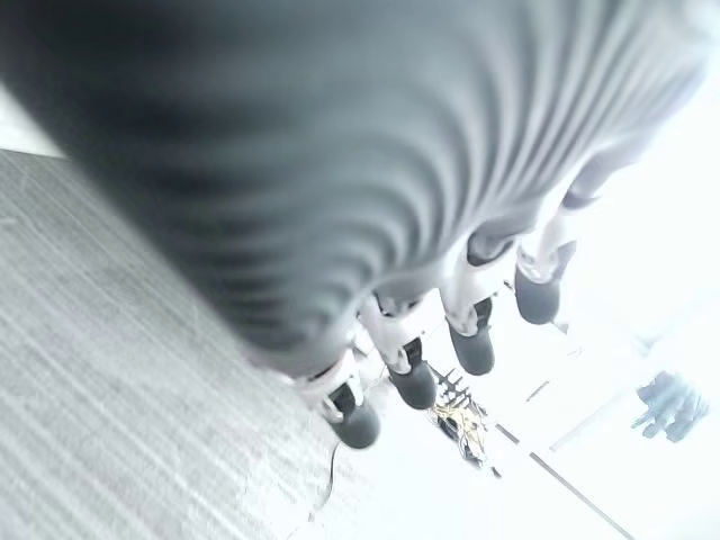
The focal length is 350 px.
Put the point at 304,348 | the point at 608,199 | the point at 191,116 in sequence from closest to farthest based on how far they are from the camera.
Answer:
the point at 191,116 → the point at 304,348 → the point at 608,199

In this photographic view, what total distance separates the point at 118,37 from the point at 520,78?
45 mm

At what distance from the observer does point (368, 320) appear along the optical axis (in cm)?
13.7

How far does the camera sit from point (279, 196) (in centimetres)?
3.9

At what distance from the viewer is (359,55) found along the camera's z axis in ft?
0.112

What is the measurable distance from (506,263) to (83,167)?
0.090m

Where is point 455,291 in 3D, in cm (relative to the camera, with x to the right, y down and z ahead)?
(2.4, 0.0, 9.6)

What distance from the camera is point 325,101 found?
0.034 m

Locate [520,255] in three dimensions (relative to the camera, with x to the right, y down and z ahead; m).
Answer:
(0.047, -0.011, 0.109)

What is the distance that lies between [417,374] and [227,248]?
12.9cm

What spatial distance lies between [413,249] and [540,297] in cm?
9.3

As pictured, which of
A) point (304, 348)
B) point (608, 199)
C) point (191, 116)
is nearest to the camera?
point (191, 116)

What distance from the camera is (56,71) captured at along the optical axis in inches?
1.19

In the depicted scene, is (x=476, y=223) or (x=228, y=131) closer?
(x=228, y=131)

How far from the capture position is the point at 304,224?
0.137 feet

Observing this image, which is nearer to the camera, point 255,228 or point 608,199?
point 255,228

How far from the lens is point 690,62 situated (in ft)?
0.144

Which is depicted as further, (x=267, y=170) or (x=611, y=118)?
(x=611, y=118)

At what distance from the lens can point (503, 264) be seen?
0.097 m

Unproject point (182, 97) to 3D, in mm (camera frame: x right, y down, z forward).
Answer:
(-17, -17, 32)

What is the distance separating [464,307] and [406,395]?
7.8 centimetres

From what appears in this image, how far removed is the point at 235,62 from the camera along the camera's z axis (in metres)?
0.031
